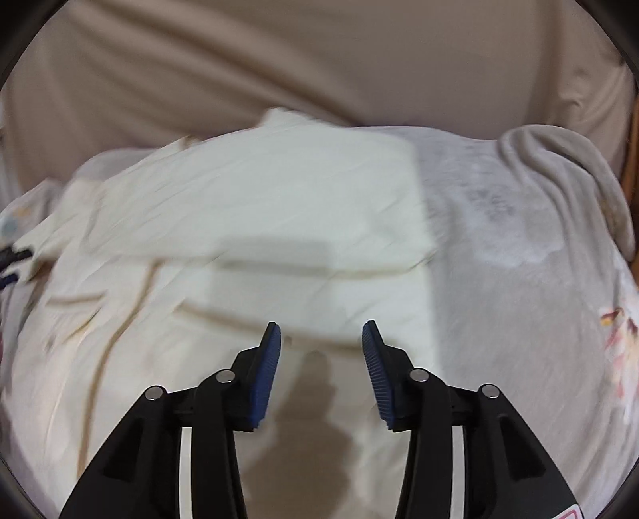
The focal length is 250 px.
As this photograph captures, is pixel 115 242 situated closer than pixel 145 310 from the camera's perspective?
No

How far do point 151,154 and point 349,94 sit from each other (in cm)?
38.9

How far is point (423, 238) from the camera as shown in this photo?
0.23 m

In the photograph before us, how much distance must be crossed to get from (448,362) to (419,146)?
301mm

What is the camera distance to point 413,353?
0.530 ft

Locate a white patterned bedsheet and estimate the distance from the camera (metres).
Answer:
[519,311], 0.164 metres

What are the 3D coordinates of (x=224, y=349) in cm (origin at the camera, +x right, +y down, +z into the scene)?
(-7.2, 6.2, 17.1)

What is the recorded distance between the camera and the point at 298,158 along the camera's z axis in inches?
11.53

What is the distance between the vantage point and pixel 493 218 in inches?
9.07

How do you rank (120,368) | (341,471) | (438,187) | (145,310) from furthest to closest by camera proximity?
(438,187) > (145,310) > (120,368) > (341,471)

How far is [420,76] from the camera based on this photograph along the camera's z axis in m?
0.27

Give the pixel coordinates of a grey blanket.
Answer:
(567, 168)

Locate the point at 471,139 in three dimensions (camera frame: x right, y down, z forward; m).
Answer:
(0.261, -0.219, 0.326)

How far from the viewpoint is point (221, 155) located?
0.30m

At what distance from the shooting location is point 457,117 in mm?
319

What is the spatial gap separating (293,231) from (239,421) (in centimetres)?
19.6

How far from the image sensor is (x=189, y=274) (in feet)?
0.76

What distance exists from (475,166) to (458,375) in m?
0.29

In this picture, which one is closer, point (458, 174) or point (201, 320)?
point (201, 320)

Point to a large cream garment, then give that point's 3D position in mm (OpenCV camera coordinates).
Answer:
(248, 224), at (-74, -44, 249)
